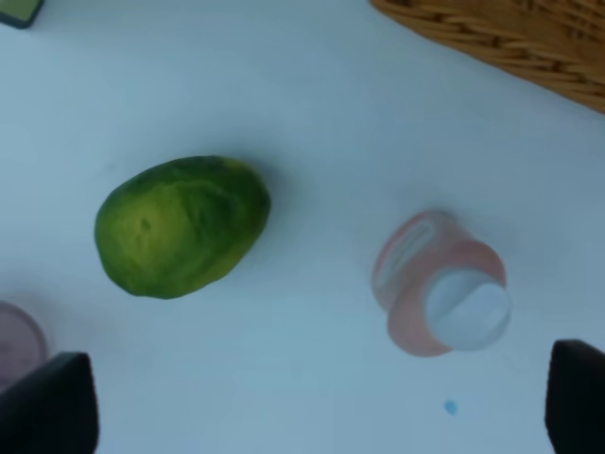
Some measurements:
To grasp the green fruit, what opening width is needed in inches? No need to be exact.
3 inches

